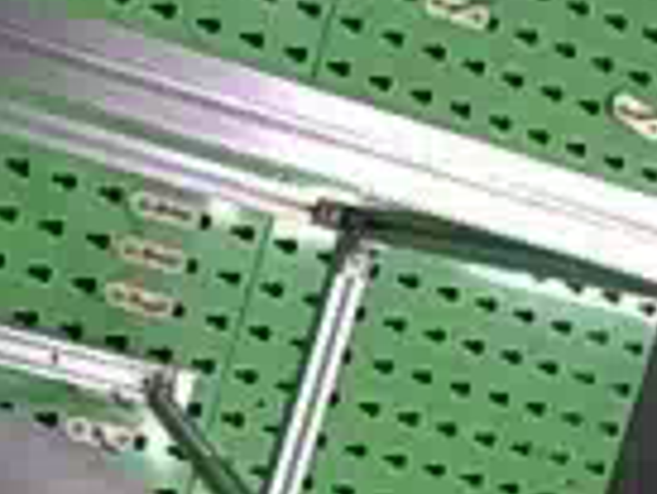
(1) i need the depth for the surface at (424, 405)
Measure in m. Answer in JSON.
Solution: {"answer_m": 1.214}
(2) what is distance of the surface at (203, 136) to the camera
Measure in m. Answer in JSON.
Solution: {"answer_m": 0.258}
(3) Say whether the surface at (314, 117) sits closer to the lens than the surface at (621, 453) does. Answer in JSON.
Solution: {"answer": true}
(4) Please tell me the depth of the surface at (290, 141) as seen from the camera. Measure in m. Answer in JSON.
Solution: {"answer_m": 0.266}
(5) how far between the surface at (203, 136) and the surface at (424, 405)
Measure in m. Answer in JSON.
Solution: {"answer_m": 0.988}
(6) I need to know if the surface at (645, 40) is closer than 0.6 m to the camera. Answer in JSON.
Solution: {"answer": false}
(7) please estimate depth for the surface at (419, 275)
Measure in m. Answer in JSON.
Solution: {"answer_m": 1.199}
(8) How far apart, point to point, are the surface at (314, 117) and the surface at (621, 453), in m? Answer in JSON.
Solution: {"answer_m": 1.199}
